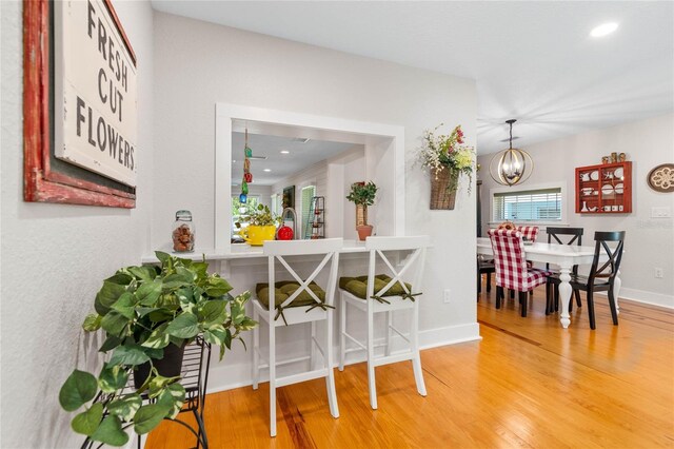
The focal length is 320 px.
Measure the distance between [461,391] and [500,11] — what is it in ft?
8.25

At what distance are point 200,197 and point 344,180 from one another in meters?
3.59

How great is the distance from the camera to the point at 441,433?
1735mm

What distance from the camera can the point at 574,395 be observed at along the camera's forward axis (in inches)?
81.9

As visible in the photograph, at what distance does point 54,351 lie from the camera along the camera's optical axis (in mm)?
775

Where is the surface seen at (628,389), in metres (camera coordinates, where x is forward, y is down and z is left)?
(2.15, 1.10, -1.95)

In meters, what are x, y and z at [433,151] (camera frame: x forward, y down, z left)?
(2.84, -0.65, -0.85)

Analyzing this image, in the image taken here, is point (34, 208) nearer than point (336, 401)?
Yes

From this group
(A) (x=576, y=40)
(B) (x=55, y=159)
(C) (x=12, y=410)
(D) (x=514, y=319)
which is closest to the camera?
(C) (x=12, y=410)

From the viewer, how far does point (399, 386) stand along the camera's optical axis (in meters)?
2.22

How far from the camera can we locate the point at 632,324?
3457mm

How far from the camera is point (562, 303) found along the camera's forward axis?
3.32 m

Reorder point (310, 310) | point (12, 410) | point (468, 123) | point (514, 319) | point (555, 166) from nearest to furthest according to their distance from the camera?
1. point (12, 410)
2. point (310, 310)
3. point (468, 123)
4. point (514, 319)
5. point (555, 166)

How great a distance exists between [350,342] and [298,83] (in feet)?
6.79

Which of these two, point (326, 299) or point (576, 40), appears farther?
point (576, 40)

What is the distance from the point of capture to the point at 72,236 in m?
0.87

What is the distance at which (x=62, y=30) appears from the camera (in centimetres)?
76

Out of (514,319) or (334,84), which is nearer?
(334,84)

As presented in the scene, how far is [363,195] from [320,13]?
1.36 meters

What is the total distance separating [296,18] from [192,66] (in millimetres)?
773

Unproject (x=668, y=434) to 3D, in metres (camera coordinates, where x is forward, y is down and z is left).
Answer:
(1.71, 1.12, -1.77)

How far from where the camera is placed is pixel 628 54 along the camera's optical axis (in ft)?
8.75

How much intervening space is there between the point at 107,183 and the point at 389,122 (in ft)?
7.12
